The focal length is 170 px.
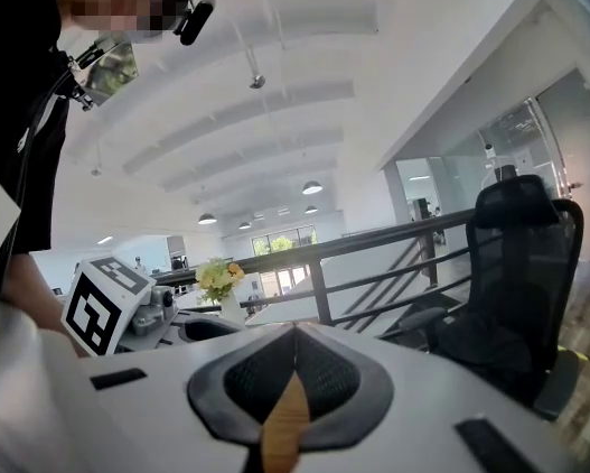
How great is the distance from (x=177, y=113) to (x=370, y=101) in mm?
3382

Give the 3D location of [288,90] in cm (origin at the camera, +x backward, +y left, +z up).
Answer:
(-253.8, 12.6, 267.2)

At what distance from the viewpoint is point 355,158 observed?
382.1 cm

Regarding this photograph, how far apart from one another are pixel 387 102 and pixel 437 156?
2.27m

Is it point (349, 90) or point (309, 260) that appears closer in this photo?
point (309, 260)

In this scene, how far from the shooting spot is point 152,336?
11.0cm

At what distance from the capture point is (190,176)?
4.32 m

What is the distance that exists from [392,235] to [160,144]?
14.788 feet

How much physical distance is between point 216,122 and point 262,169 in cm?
225.8

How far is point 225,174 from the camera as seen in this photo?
4783 mm

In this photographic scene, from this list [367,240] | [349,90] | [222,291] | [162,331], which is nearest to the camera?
[162,331]

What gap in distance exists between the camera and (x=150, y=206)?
12.857ft

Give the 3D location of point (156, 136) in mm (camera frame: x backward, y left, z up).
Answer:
(-2591, 2829, 2067)

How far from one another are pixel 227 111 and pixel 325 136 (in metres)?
2.50

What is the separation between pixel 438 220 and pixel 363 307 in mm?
1819

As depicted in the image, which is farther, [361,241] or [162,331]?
[361,241]

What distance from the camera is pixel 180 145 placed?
9.684ft

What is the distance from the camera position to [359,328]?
7.102 ft

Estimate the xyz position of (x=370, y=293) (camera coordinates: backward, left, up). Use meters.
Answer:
(-2.166, -1.047, -0.786)

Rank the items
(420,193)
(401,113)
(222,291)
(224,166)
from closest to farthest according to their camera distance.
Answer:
(222,291), (401,113), (420,193), (224,166)

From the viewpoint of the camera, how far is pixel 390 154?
2.46 metres

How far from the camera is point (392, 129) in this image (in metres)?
2.02

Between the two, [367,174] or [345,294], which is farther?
[367,174]
